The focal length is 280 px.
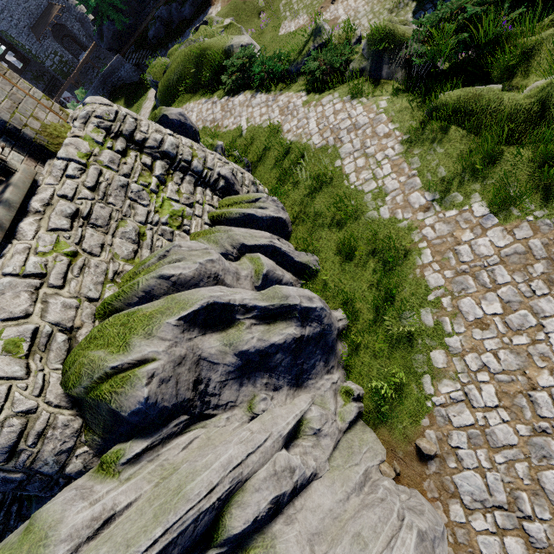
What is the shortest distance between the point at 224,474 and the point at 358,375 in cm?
334

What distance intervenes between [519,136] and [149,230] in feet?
26.1

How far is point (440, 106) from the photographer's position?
22.8 feet

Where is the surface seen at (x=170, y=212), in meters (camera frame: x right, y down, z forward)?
(-2.49, -1.51, 6.50)

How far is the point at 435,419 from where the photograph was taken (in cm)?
493

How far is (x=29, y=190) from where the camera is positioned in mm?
4859

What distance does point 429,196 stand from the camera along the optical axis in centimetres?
638

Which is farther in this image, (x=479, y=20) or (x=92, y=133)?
(x=479, y=20)

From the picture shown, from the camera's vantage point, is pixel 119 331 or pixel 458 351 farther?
pixel 458 351

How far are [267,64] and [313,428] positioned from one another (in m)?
14.3

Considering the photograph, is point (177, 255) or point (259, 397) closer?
point (259, 397)

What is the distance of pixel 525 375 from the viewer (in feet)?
15.0

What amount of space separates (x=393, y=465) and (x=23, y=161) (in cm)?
854

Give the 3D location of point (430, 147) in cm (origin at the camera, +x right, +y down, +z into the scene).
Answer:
(379, -320, 684)

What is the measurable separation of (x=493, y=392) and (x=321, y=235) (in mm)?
4908

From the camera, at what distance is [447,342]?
5.21 metres

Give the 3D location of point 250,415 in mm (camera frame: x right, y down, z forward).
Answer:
(-406, 2136, 4258)

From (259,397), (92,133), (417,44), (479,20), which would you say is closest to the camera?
(259,397)

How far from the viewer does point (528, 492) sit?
4.23 metres

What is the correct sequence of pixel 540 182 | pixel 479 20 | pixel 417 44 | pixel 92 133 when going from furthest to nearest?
pixel 417 44
pixel 479 20
pixel 92 133
pixel 540 182

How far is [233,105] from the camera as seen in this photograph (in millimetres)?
13094

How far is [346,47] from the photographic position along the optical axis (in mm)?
10461

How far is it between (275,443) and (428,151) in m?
7.23
